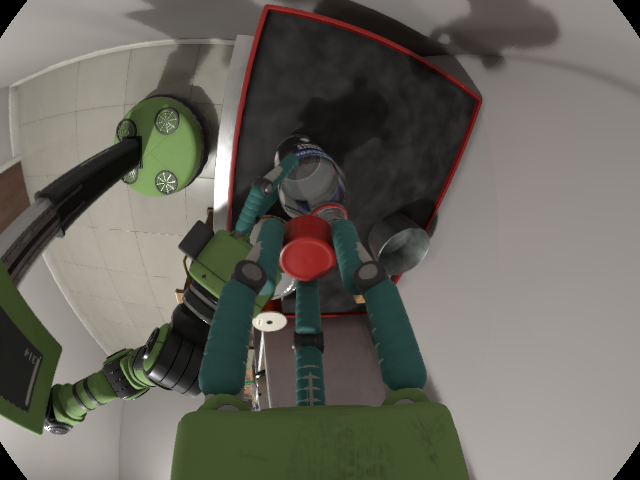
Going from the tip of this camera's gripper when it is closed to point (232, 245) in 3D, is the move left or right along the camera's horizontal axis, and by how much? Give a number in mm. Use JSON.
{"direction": "left", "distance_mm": 69}

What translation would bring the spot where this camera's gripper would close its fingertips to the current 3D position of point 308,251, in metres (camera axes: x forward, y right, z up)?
(-0.006, 0.001, 0.003)

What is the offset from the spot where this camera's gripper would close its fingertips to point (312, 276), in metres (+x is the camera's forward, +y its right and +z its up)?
(0.004, 0.002, -0.012)

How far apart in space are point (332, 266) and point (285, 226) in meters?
0.037

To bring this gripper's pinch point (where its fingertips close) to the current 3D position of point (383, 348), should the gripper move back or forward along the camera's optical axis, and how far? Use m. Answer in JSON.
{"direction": "back", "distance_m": 0.066}

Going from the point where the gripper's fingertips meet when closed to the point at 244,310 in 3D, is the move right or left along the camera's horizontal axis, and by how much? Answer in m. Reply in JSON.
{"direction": "left", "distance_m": 0.019}

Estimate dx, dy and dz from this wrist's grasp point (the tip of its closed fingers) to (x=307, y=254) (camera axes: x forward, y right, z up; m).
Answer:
(-0.005, 0.000, 0.002)

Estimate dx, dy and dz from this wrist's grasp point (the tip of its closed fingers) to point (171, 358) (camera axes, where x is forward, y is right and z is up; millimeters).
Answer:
(19, -121, -92)

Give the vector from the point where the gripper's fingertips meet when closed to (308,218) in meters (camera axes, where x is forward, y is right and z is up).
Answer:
(0.002, 0.000, 0.022)

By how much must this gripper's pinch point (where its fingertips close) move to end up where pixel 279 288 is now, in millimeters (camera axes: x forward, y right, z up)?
(248, -62, -73)

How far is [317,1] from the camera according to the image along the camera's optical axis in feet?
1.089

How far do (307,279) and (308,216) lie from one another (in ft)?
0.123

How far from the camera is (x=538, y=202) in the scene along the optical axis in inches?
10.12

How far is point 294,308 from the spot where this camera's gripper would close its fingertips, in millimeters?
516

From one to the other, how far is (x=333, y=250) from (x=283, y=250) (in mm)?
27

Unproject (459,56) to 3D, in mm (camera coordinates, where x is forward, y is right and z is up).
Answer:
(380, 367, 483)

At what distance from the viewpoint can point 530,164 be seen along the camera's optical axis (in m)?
0.267

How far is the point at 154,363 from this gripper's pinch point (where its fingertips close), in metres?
0.170

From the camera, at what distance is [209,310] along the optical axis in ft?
0.569

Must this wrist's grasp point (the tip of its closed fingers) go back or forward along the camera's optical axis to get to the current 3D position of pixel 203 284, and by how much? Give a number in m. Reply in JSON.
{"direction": "forward", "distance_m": 0.042}
